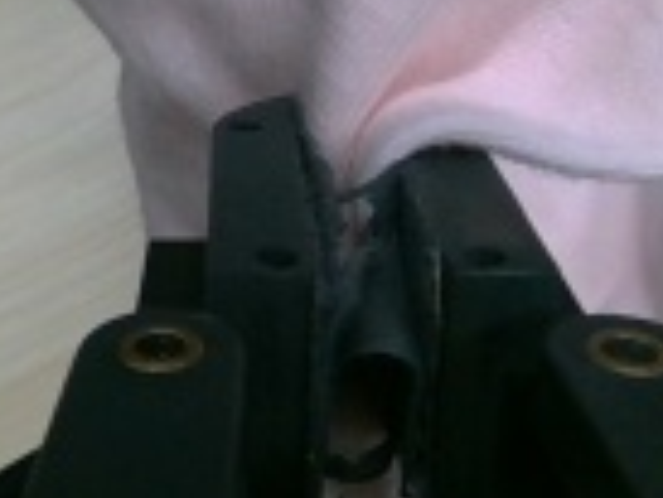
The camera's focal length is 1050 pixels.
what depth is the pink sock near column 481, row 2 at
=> 3.9 inches
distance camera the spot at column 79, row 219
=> 12.5 inches
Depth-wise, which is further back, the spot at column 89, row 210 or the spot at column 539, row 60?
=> the spot at column 89, row 210
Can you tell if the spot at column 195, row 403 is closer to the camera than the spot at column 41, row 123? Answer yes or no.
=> yes
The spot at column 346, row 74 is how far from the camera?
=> 3.9 inches
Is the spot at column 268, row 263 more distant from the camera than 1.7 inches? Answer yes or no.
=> yes
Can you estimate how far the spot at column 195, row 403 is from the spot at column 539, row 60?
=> 2.2 inches
